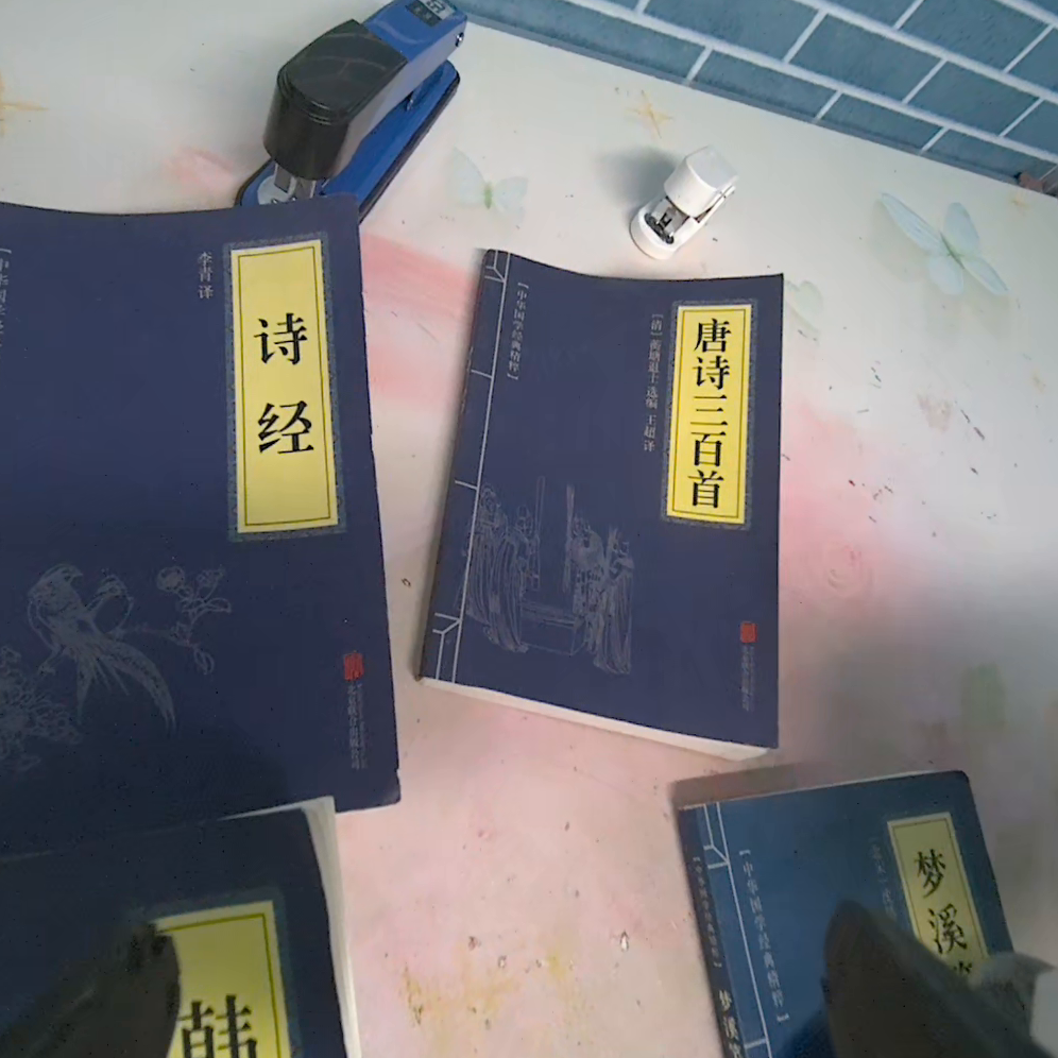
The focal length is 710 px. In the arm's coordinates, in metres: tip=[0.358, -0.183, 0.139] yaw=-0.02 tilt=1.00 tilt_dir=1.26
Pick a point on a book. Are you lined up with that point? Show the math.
Book: pixel (602, 596)
Spot straight below the gripper: (316, 913)
Gap right in the image ≈ 0.090 m
Gap up in the image ≈ 0.096 m
Image right, in the arm's axes = (cos(yaw), sin(yaw)) = (cos(-0.02), sin(-0.02)) = (1.000, -0.020)
Image up, in the arm's axes = (-sin(yaw), cos(yaw)) = (0.020, 1.000)
Move = gap right · image right + gap up · image up = 0.090 · (1.000, -0.020) + 0.096 · (0.020, 1.000) = (0.092, 0.094) m
Target = tip + move = (0.358, -0.183) + (0.092, 0.094) = (0.450, -0.089) m
Length of the move = √(0.092² + 0.094²) = 0.132 m
Lined up (within 0.02 m)? 0.132 ≥ 0.02, so no
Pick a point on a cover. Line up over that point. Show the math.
Cover: pixel (879, 843)
Spot straight below the gripper: (316, 913)
Gap right in the image ≈ 0.200 m
Gap up in the image ≈ 0.020 m
Image right, in the arm's axes = (cos(yaw), sin(yaw)) = (cos(-0.02), sin(-0.02)) = (1.000, -0.020)
Image up, in the arm's axes = (-sin(yaw), cos(yaw)) = (0.020, 1.000)
Move = gap right · image right + gap up · image up = 0.200 · (1.000, -0.020) + 0.020 · (0.020, 1.000) = (0.200, 0.016) m
Target = tip + move = (0.358, -0.183) + (0.200, 0.016) = (0.558, -0.167) m
Length of the move = √(0.200² + 0.016²) = 0.201 m
Already lined up (within 0.02 m)? 0.201 ≥ 0.02, so no
